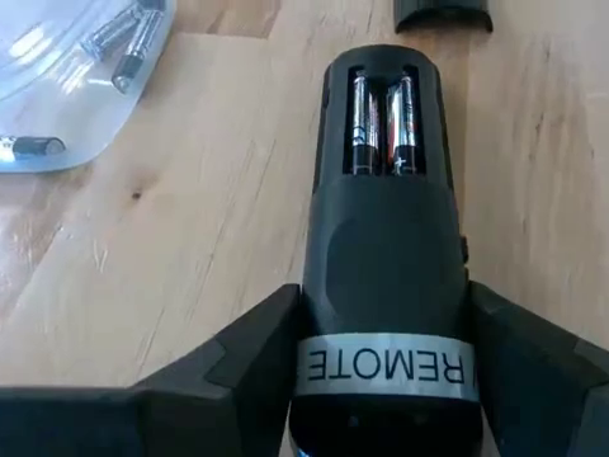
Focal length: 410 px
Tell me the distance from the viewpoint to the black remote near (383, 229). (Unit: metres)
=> ~0.098m
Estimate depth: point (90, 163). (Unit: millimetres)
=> ~160mm
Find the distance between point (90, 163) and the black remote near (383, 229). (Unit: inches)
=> ~4.7in
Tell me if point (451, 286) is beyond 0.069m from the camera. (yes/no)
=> Yes
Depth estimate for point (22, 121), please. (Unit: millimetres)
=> ~175mm
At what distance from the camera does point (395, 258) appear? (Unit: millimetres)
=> ~94mm
